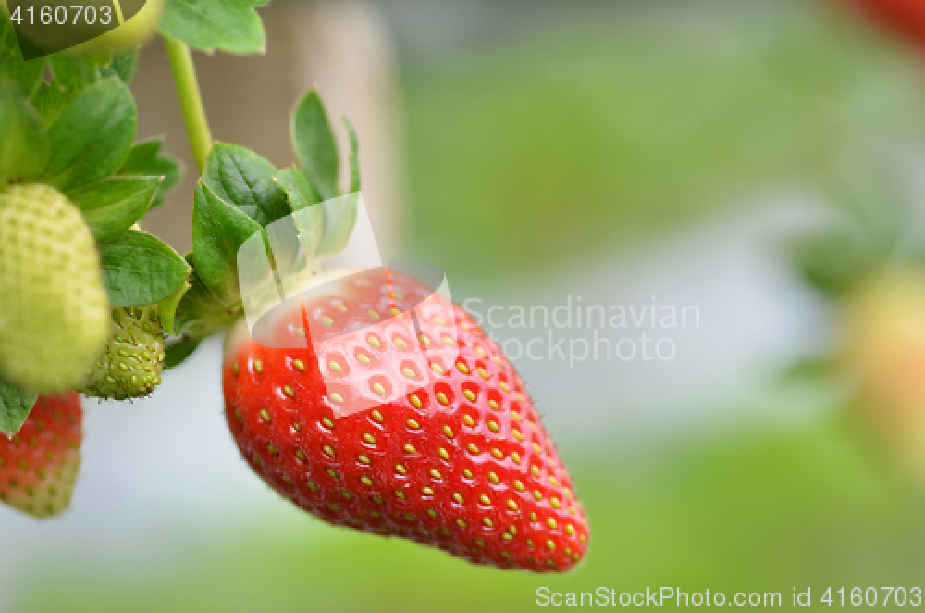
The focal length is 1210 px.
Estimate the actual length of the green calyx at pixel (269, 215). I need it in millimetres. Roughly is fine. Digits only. 32
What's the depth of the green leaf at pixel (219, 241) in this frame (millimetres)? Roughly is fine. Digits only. 125
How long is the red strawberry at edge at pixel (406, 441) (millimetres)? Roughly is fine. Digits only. 47
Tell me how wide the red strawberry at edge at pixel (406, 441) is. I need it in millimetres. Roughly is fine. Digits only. 27
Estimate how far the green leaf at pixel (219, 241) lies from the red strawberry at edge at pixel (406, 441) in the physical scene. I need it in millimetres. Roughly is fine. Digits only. 31
